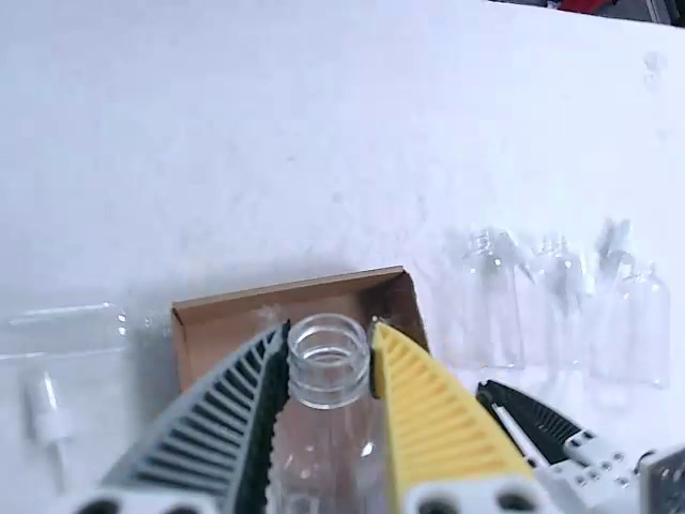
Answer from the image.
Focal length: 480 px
Seen from the camera, the open cardboard box at (x=230, y=316) lies at a depth of 355 mm.
distance from pixel (x=339, y=494) to the open cardboard box at (x=230, y=316) is roughly 146 mm
distance from pixel (x=49, y=91) to pixel (x=168, y=207) is roughly 129 mm
Relative to the camera, pixel (x=339, y=494) sits at a depth of 335 mm.
The range from the camera to pixel (x=483, y=315) is 411 mm.
The distance of pixel (x=152, y=389) from pixel (x=585, y=75) is about 539 mm.
The estimated depth of pixel (x=152, y=389) from the camera is 327 mm.
By my estimate, pixel (x=168, y=207) is 368 mm from the camera.
